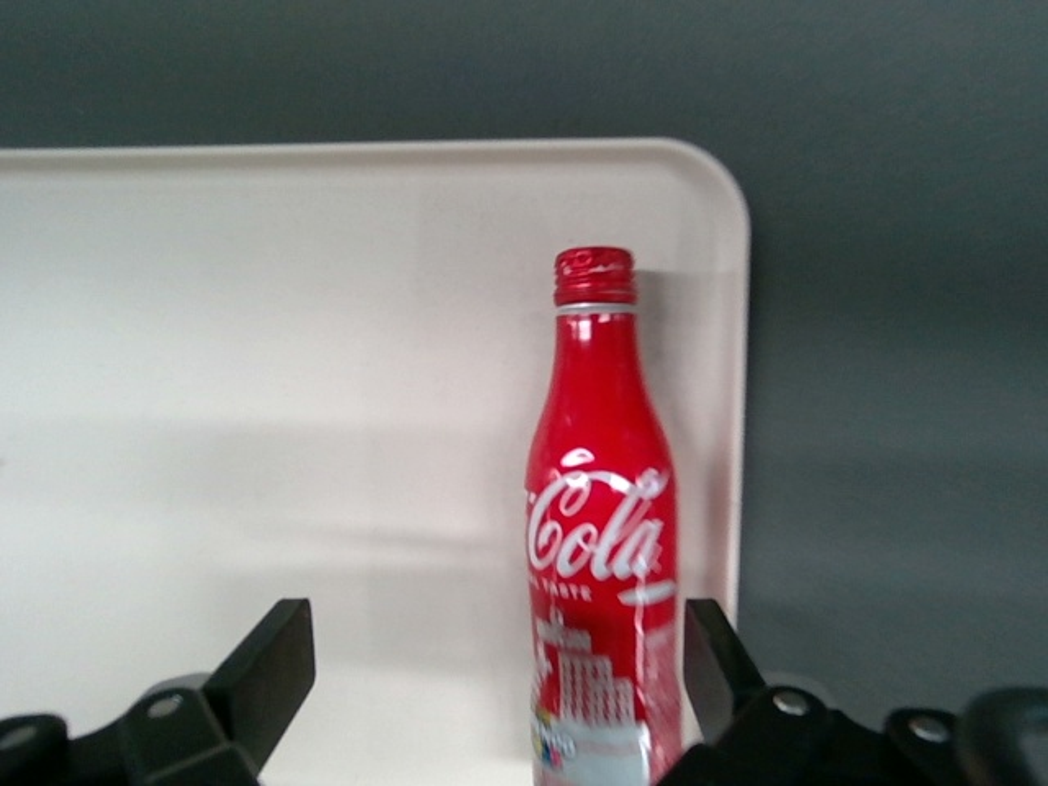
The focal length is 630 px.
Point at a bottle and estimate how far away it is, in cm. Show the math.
Position in the image: (601, 483)
Edge pixels: (528, 518), (676, 515)
Size in the image = sqrt((676 - 528)^2 + (518 - 515)^2) = 148 px
Actual size ≈ 4.8 cm
Distance = focal length * actual size / size in the image = 630 * 4.8 / 148 = 20.4 cm
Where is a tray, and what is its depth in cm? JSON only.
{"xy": [279, 352], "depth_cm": 25.6}
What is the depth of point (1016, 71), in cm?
22.6
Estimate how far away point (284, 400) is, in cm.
25.6
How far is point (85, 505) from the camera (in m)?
0.266
